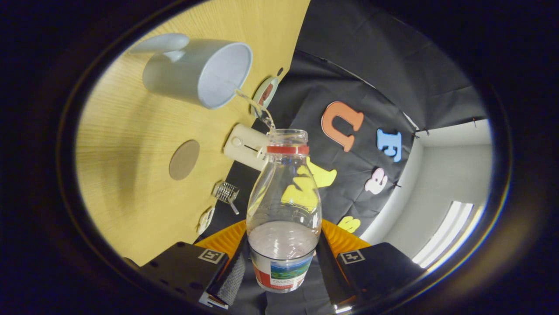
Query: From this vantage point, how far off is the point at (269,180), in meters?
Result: 0.098 m
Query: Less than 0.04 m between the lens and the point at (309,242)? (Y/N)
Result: N
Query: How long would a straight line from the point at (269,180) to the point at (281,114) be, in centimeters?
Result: 72.6 cm
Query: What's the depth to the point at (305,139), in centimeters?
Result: 10.2 cm
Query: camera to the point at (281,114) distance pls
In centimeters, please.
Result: 75.0 cm
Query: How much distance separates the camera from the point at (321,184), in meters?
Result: 0.900 m
